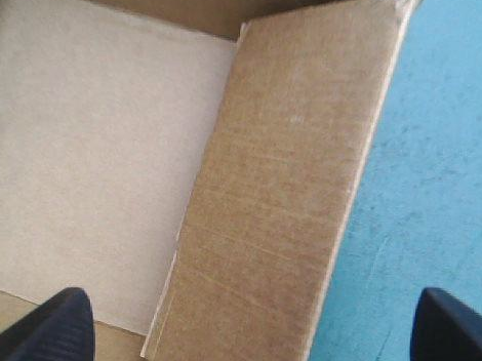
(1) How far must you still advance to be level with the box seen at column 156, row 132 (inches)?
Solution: Approx. 7.3 in
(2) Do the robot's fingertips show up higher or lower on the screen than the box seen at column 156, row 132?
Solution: Lower
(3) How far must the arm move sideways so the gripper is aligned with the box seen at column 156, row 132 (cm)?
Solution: 5.4 cm left
